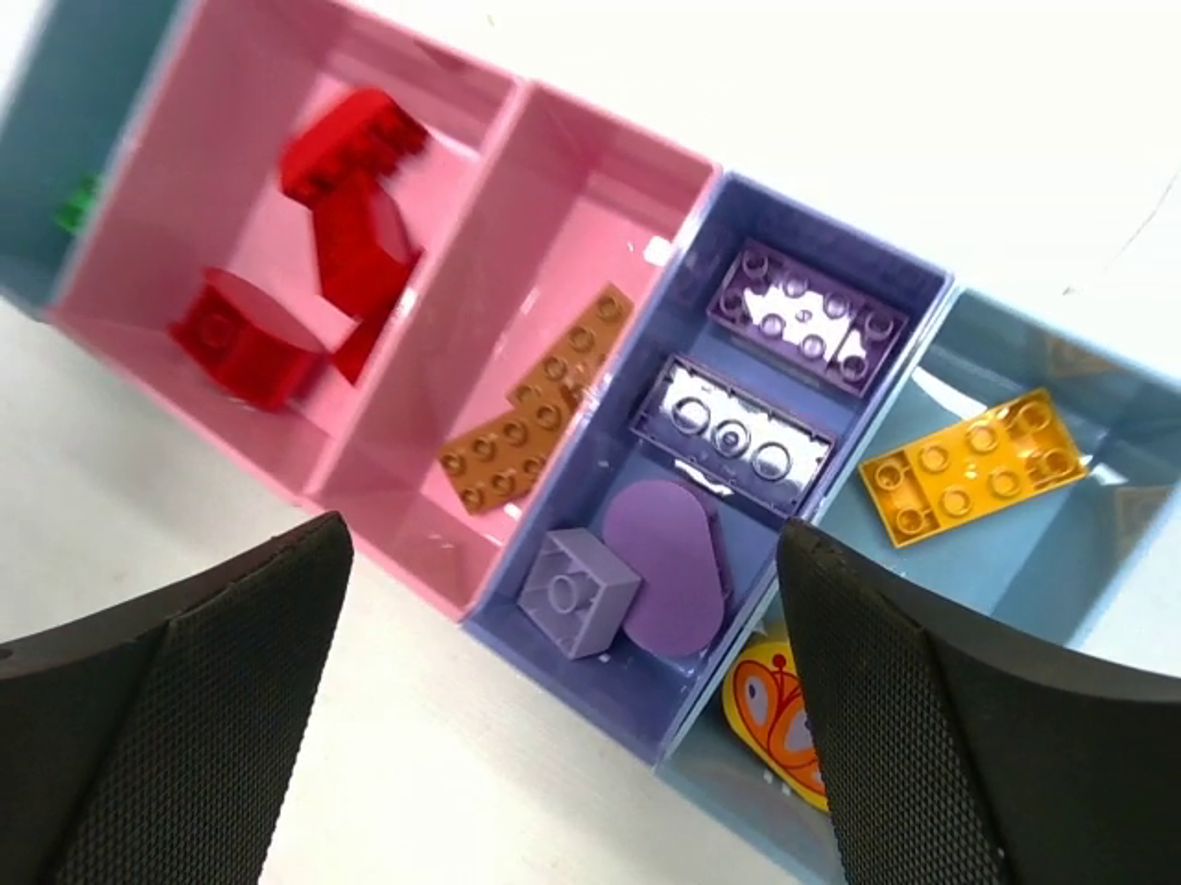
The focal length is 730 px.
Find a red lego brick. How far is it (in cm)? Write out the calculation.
Location: (235, 330)
Endpoints: (196, 299), (300, 388)
Span in the image = sqrt((300 - 196)^2 + (388 - 299)^2) = 137 px
Real span ≈ 5.7 cm
Distance from the camera = focal length * real span / span in the image = 730 * 5.7 / 137 = 30.4 cm
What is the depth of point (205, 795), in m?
0.096
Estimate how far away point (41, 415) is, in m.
0.393
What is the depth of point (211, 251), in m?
0.343
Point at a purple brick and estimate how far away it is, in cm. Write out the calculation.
Location: (580, 590)
Endpoints: (554, 640), (602, 543)
Span in the image = sqrt((602 - 554)^2 + (640 - 543)^2) = 108 px
Real span ≈ 3.7 cm
Distance from the camera = focal length * real span / span in the image = 730 * 3.7 / 108 = 25.0 cm
